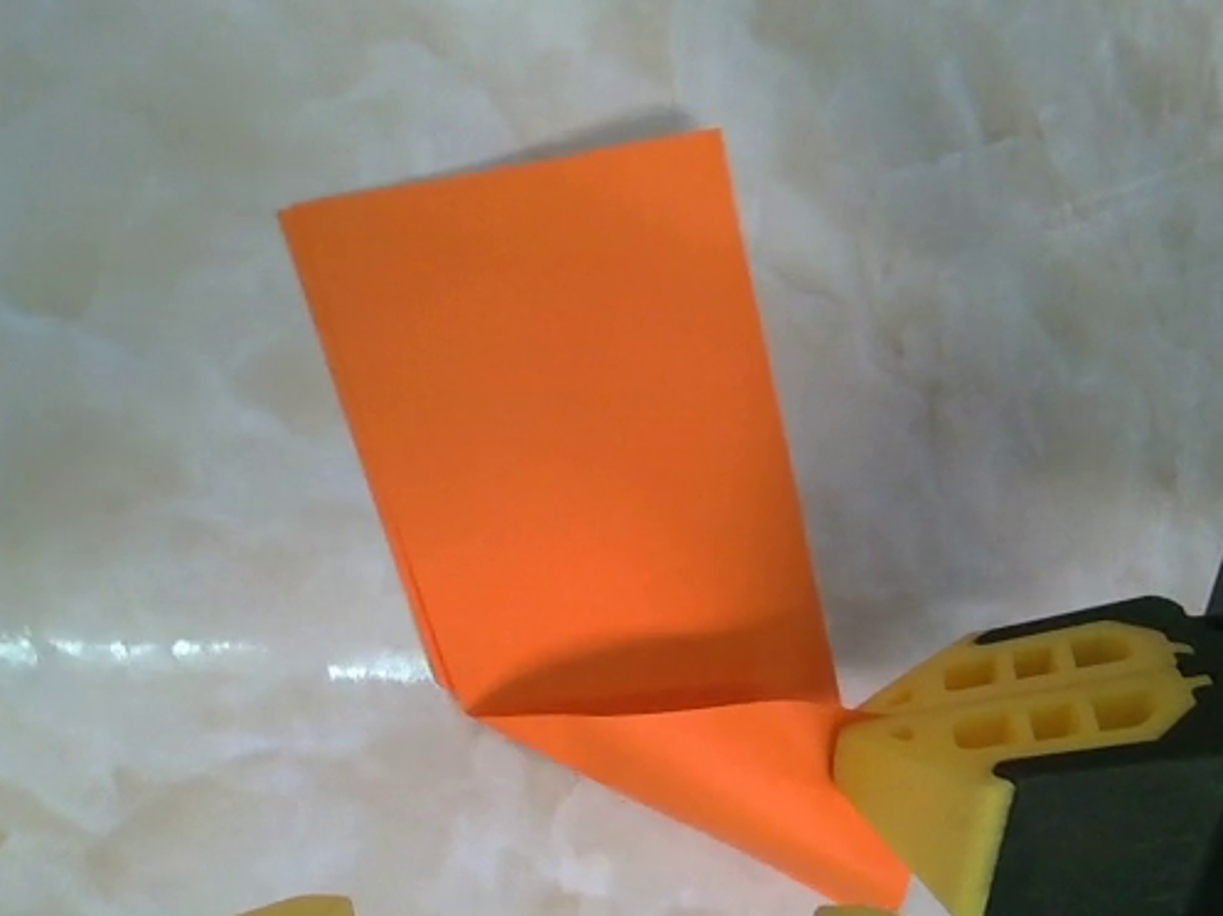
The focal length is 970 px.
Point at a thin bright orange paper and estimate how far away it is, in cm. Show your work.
Location: (540, 328)
Opposite edges: (498, 168), (662, 812)
Size in pixels = sqrt((662 - 498)^2 + (812 - 168)^2) = 665 px
Actual size: about 13.1 cm
Depth = focal length * actual size / size in pixels = 970 * 13.1 / 665 = 19.1 cm
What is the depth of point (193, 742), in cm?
15.6
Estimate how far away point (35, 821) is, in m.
0.14
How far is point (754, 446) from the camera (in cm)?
22.2
